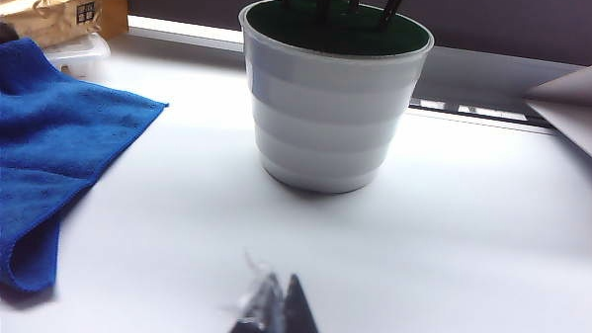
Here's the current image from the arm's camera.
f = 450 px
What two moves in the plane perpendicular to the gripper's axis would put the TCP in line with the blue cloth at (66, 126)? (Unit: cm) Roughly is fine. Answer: You'd move 24 centimetres to the left and 14 centimetres down.
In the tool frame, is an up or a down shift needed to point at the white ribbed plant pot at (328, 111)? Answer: Down.
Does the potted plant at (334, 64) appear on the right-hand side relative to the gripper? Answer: Yes.
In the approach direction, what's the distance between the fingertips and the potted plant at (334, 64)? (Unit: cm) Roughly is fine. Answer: Roughly 22 centimetres.
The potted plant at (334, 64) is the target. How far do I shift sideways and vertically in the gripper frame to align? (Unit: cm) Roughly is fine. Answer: Right 1 centimetre; down 4 centimetres.
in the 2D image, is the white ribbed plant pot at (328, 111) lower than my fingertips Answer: No.
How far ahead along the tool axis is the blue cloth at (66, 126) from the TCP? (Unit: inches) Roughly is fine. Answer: Roughly 12 inches.
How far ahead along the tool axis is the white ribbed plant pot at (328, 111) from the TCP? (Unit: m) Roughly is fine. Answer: Roughly 0.23 metres.
